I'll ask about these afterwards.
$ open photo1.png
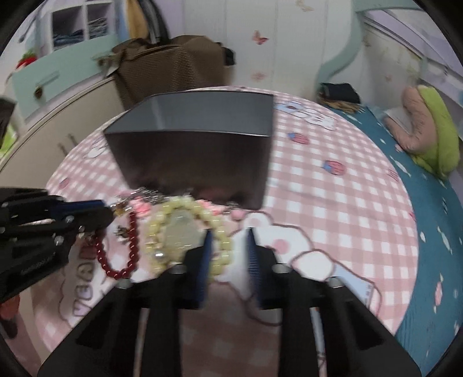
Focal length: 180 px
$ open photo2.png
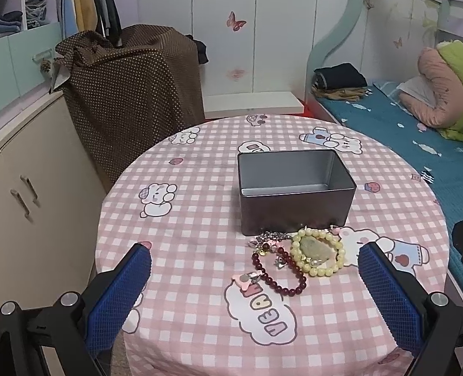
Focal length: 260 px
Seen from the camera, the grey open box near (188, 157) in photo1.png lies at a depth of 4.8 inches.
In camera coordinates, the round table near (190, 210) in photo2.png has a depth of 14.7 inches.
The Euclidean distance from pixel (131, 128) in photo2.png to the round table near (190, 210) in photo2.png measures 29.0 inches.
